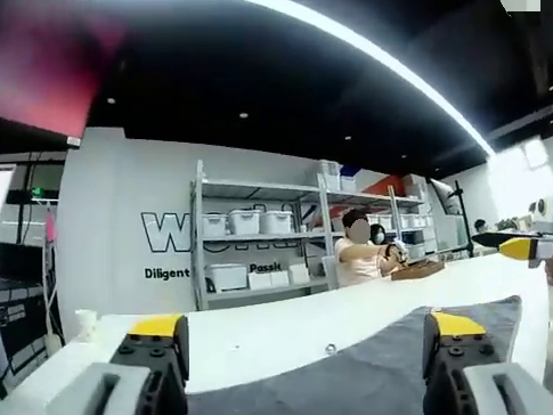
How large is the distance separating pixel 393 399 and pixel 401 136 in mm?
4096

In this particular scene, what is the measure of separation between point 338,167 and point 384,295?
104.96 inches

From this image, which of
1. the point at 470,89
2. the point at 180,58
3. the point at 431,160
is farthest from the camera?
the point at 431,160

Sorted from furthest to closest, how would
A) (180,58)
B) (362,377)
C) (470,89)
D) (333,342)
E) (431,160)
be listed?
(431,160) > (470,89) > (180,58) > (333,342) > (362,377)

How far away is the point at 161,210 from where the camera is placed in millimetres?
2687

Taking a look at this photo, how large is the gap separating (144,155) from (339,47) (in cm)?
258.3

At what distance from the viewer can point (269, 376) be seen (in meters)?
0.339

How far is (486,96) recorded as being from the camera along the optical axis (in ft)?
7.543

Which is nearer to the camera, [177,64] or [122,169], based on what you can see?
[177,64]

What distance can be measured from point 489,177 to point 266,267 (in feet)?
17.422

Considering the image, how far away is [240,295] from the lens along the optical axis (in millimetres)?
2300

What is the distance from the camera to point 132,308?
2197 millimetres

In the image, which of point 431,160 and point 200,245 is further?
point 431,160

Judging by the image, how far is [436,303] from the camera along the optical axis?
1.901ft

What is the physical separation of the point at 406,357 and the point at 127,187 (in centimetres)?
305.1

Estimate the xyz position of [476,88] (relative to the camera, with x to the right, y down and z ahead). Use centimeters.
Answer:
(274.3, -173.3, 219.8)

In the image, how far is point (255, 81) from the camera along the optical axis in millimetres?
2251

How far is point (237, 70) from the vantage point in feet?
6.757

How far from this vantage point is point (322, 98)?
102.89 inches

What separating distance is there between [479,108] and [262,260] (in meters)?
4.169

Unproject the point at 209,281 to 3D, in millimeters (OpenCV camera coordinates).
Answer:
(-740, 784, 2455)

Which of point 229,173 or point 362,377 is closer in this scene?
point 362,377

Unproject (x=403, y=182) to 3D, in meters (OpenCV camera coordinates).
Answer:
(2.934, -0.589, 5.052)
